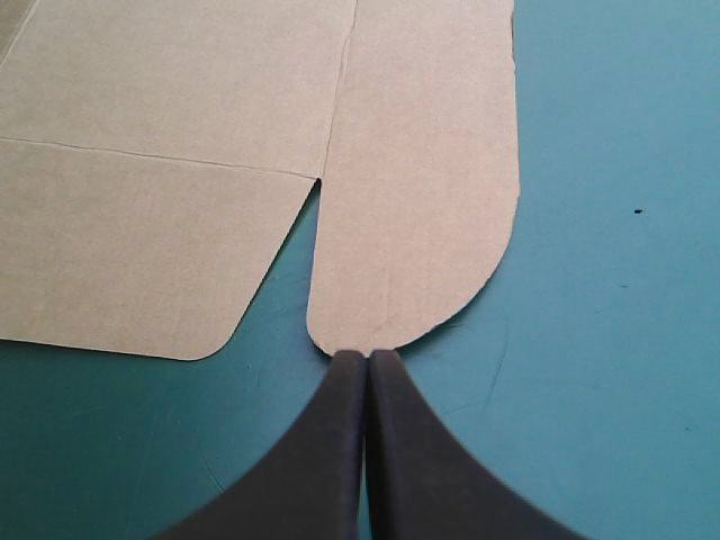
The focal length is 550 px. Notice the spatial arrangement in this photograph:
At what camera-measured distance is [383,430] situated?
8.7 centimetres

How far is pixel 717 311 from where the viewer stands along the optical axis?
235 millimetres

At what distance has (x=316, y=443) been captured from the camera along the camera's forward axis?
0.081m

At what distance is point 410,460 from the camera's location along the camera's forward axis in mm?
77

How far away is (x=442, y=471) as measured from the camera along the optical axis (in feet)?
0.245

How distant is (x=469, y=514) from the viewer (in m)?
0.064

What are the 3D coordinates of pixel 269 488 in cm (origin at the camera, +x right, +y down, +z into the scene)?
(-1.1, 3.0, 6.9)

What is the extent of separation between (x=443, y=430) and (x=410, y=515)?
2.5 centimetres

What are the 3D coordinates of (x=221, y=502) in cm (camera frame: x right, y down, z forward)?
(-1.6, 3.0, 6.6)

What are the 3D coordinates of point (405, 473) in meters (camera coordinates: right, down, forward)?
(0.006, 0.030, 0.074)

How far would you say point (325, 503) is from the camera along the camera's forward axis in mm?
66

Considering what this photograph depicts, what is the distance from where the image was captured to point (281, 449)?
3.15 inches

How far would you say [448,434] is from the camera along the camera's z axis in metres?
0.085
